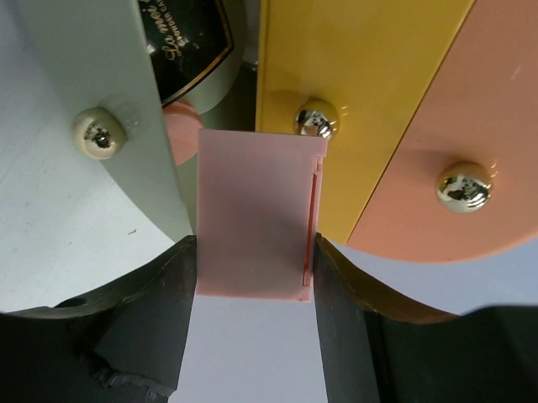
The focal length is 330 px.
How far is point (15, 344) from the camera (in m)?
0.044
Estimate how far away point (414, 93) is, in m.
0.135
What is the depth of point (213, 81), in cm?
19.9
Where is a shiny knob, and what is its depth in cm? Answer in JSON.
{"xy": [466, 184], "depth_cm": 14.0}
